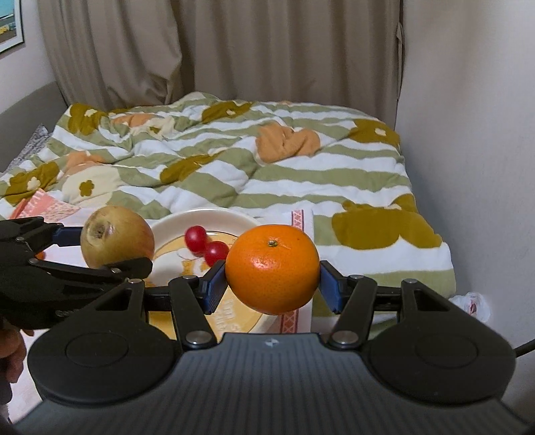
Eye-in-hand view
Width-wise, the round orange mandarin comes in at 1.9 inches.
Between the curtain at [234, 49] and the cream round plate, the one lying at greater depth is the curtain.
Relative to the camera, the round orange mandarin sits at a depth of 4.6 inches.
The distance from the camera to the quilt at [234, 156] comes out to 28.6 inches.
